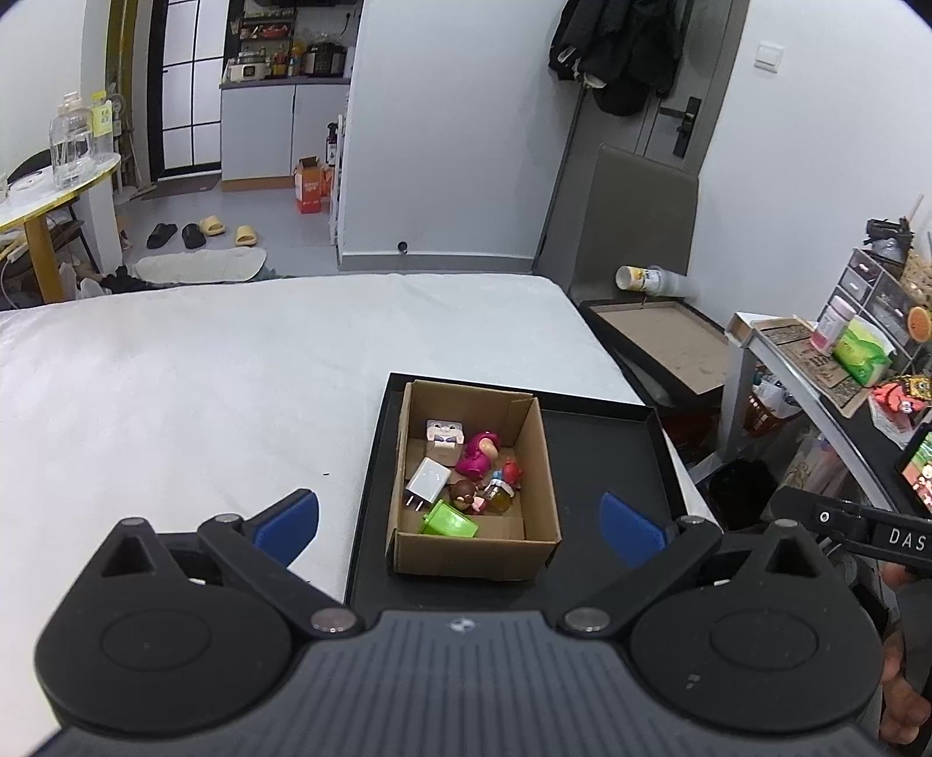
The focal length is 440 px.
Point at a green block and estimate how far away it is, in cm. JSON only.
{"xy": [448, 519], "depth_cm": 41.4}
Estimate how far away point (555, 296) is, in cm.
92.0
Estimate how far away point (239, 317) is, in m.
0.692
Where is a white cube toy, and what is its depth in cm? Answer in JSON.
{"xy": [444, 434], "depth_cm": 50.7}
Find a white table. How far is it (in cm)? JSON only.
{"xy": [204, 379], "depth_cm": 57.2}
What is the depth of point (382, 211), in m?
1.709
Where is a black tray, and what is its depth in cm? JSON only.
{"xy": [612, 455], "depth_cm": 59.0}
